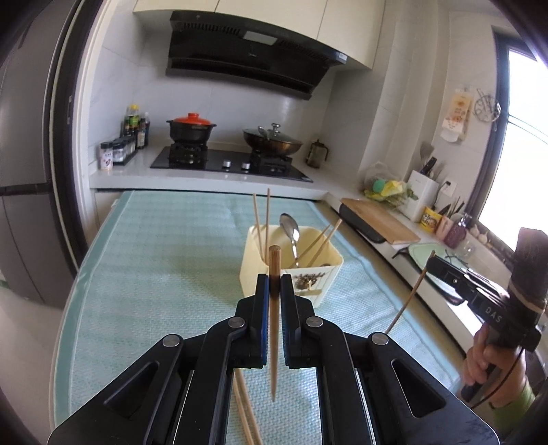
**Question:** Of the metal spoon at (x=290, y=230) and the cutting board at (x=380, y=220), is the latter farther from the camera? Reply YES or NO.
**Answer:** YES

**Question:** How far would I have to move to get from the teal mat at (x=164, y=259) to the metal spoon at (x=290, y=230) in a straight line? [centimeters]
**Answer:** ~28.6 cm

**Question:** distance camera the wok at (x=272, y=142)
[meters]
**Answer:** Close to 0.923 m.

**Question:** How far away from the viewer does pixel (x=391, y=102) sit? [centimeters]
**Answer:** About 87.0 cm.

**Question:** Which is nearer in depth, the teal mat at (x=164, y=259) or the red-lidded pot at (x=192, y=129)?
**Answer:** That's the teal mat.

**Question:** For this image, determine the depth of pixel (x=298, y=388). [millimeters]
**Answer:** The depth is 254 mm.

